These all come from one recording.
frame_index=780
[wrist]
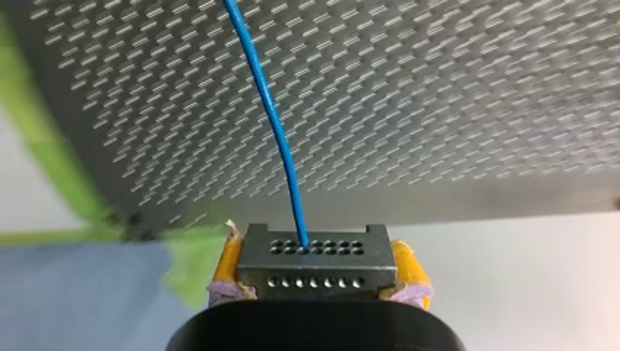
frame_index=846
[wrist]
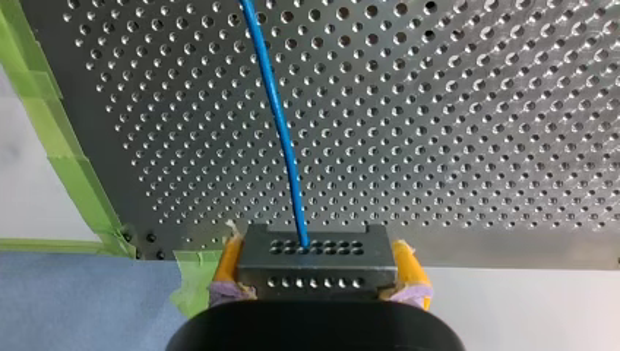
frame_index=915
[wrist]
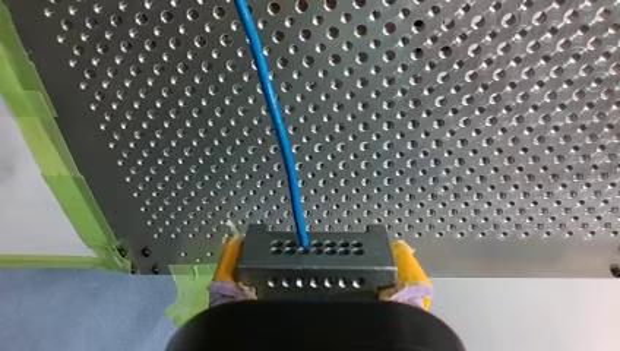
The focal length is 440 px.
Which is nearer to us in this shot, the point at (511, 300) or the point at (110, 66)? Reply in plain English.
Depth-wise, of the point at (511, 300) and the point at (110, 66), the nearer is the point at (110, 66).
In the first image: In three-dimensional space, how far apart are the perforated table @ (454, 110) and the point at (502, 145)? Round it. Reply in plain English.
The distance from the perforated table @ (454, 110) to the point at (502, 145) is 6 centimeters.
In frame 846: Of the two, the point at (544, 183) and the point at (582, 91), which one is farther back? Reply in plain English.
Of the point at (544, 183) and the point at (582, 91), the one with the larger depth is the point at (544, 183).
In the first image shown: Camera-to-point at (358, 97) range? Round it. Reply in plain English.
Seen from the camera, the point at (358, 97) lies at a depth of 36 centimeters.
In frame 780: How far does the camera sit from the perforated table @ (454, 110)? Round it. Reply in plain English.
The perforated table @ (454, 110) appears at a camera distance of 37 centimeters.
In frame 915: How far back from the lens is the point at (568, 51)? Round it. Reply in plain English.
Seen from the camera, the point at (568, 51) lies at a depth of 31 centimeters.
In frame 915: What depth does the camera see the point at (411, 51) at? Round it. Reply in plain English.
Measured from the camera, the point at (411, 51) is 32 centimeters away.
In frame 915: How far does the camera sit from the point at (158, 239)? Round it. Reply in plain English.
The camera sees the point at (158, 239) at a depth of 49 centimeters.
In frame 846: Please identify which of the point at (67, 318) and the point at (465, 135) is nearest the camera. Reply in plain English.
Between the point at (67, 318) and the point at (465, 135), the one that comes first in depth is the point at (465, 135).
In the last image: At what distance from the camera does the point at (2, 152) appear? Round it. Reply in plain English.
The depth at the point at (2, 152) is 43 centimeters.
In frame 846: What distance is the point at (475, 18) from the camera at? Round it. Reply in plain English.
The picture puts the point at (475, 18) at a depth of 31 centimeters.
